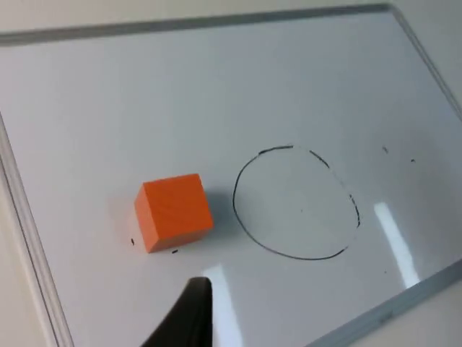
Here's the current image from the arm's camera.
In a horizontally flipped copy of this image, which side of the circle would the orange cube located at (174, 215) be on, left or right?
right
Is the part of the whiteboard located at (106, 115) lost if only the right half of the frame is kept?
yes
Standing equally far from each, which of the circle or the orange cube located at (174, 215) would call for the longer focal length to fill the shot?
the orange cube
If a robot misplaced the circle onto the orange cube located at (174, 215)'s location, which direction in the image fixes it, right or left?
right
In a left-right mirrored copy of this photo, which side shows the whiteboard located at (106, 115), left or right?
right
Centered and lined up on top of the circle, would the orange cube located at (174, 215) extend past both ends of it?
no
